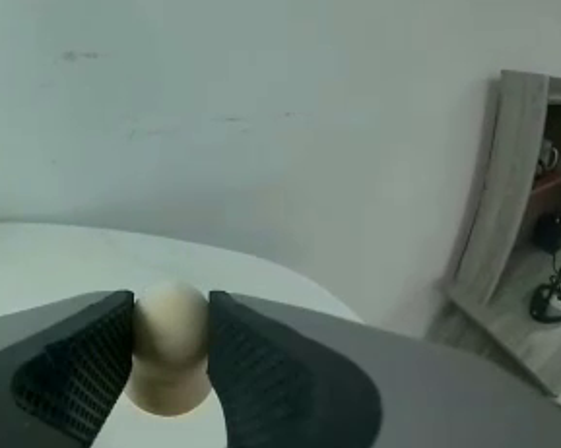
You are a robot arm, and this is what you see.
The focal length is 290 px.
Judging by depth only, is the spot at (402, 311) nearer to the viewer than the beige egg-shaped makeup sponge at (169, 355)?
No.
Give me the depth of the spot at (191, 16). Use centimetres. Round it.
39 cm.
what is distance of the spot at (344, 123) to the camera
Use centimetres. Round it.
60 cm.
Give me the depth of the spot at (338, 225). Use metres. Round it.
0.72 m.
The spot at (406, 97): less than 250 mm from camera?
No.
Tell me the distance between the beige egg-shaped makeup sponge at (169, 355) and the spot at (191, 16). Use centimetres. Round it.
50 cm.
